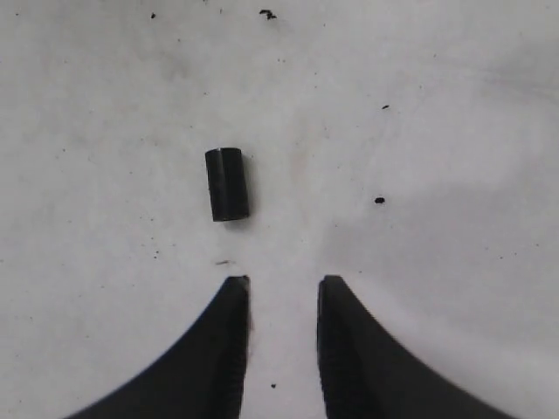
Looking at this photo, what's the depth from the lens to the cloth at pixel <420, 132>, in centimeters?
I'd estimate 20.5cm.
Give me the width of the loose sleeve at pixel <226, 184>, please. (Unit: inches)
I'd estimate 0.7in.
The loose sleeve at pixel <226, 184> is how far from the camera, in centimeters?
Its depth is about 20.4cm.
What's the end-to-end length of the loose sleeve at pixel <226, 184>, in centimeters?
Somewhere around 3.5cm.
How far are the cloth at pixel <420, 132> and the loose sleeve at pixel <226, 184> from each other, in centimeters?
They're about 9.6cm apart.
